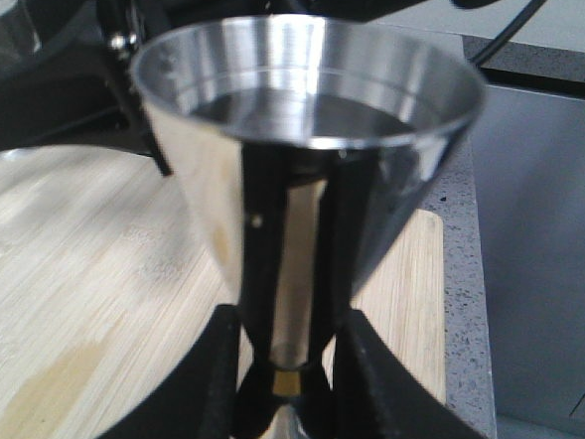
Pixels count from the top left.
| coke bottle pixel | not in view |
| depth of point (47,177) | 28 centimetres |
| point (281,349) to point (151,232) dist | 16 centimetres |
